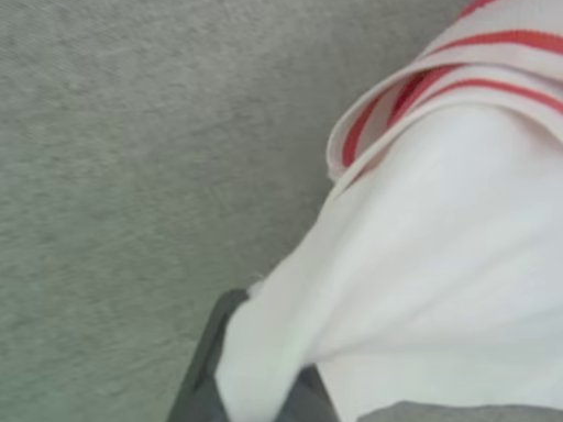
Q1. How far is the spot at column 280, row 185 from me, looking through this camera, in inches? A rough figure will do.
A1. 6 in

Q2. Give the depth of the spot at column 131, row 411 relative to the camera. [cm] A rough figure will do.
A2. 13 cm

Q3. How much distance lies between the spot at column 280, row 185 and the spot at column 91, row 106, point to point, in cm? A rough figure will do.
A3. 5 cm

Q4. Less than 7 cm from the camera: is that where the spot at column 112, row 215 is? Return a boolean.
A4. false

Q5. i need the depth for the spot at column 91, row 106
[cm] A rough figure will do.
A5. 14 cm

